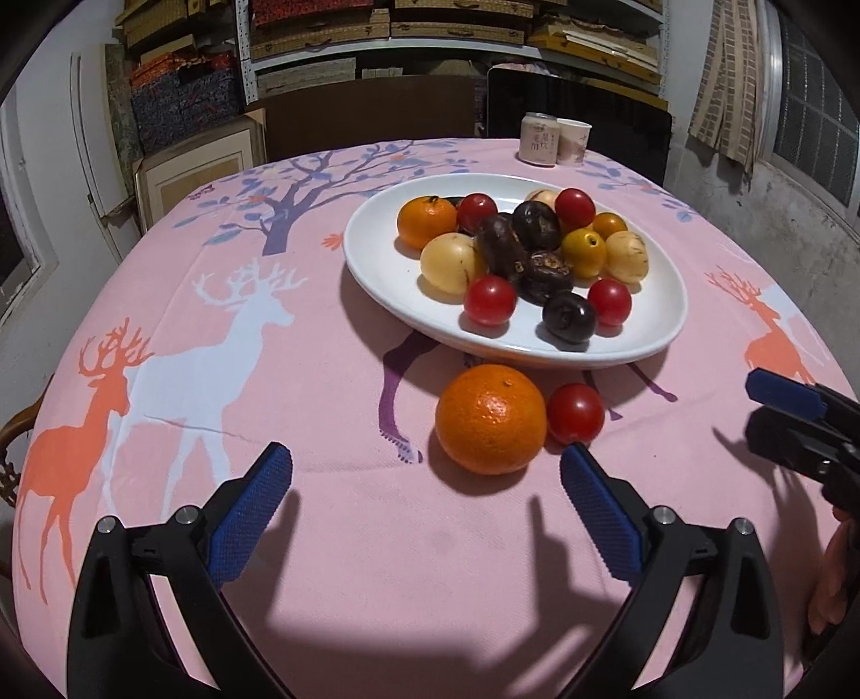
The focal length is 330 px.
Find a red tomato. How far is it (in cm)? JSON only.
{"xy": [491, 297], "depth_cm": 17.1}
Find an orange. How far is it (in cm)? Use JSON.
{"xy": [491, 413], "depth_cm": 12.0}
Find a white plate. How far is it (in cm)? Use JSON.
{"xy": [386, 272], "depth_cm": 21.9}
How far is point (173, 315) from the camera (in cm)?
20.7
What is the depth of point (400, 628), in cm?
9.3
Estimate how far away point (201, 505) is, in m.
0.119
